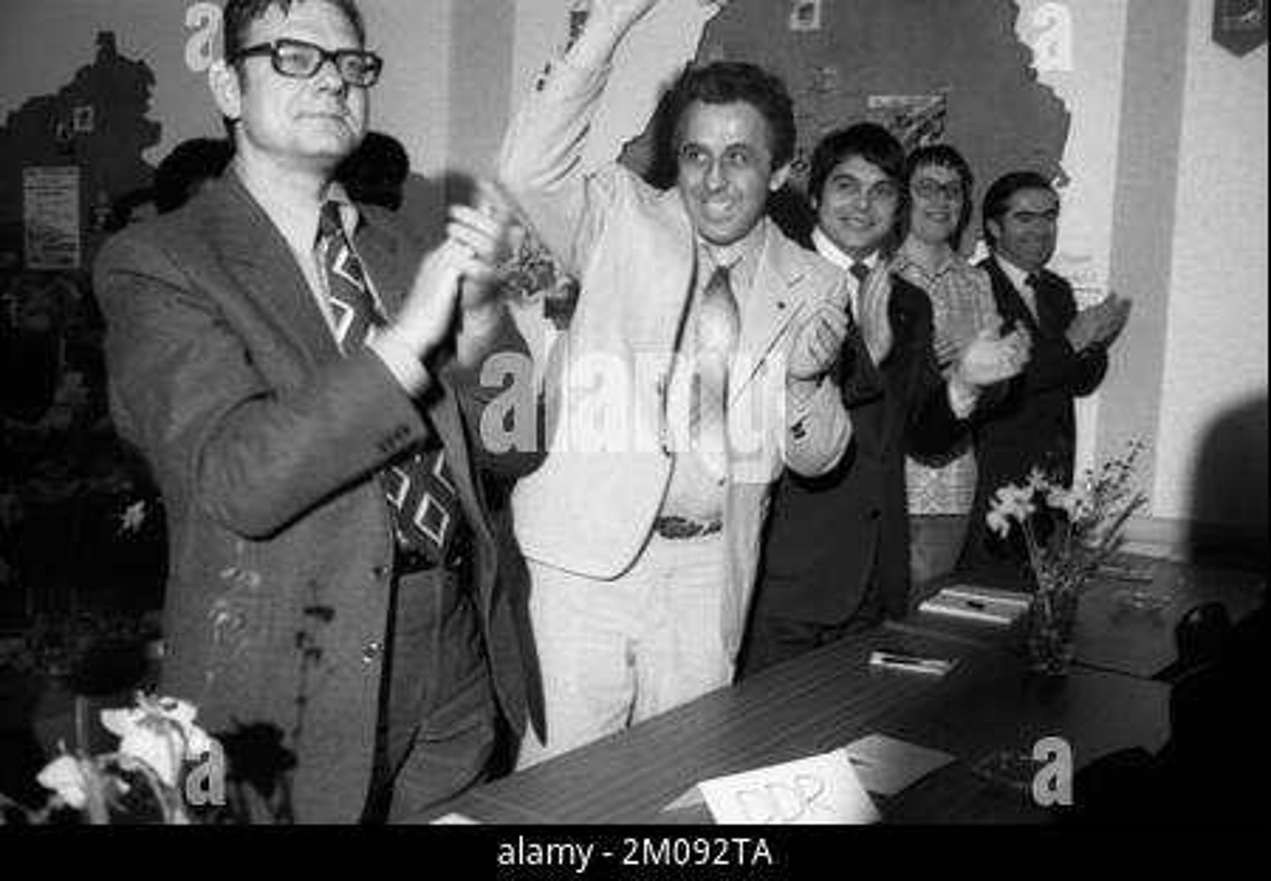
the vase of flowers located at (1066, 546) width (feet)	0.6
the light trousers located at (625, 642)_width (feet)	1.1
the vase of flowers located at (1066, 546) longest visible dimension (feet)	1.3
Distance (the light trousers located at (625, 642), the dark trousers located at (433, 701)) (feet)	1.5
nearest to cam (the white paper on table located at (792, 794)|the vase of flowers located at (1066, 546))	white paper on table
